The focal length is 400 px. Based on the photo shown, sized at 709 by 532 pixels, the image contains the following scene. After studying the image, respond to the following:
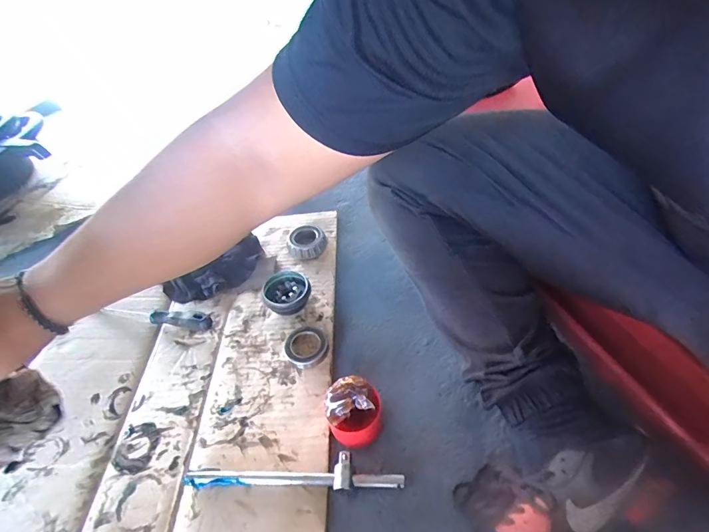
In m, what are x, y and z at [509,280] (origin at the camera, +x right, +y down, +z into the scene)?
(0.177, 0.016, 0.460)

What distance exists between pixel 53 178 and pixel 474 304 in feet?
3.440

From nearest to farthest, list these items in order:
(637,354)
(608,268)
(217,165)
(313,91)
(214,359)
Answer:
1. (313,91)
2. (217,165)
3. (608,268)
4. (637,354)
5. (214,359)

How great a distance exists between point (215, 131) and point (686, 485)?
1.575ft

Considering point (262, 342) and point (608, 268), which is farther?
point (262, 342)

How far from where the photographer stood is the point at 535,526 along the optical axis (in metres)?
0.343

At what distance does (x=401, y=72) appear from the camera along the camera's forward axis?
0.736 feet

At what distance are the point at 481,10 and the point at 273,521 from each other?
0.478 meters

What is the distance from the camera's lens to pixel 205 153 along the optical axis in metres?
0.301

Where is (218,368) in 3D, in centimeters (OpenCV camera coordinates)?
(-19.0, 14.3, 56.2)

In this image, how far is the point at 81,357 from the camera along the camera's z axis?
58.5 cm

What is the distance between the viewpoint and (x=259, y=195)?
316 mm

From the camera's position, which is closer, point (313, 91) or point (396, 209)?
point (313, 91)

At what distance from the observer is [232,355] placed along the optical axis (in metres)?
0.575

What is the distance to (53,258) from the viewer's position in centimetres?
34.2

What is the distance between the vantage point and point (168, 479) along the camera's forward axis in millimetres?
467

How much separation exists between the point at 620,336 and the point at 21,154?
3.643ft

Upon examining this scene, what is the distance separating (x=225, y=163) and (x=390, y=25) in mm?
156

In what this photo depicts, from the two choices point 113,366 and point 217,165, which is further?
point 113,366

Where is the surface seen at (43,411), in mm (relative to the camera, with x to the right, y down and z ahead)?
(-347, 162, 450)

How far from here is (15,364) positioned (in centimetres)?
35.4

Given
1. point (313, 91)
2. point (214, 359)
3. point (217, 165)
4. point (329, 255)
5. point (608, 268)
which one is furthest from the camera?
point (329, 255)

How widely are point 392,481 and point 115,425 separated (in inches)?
14.16
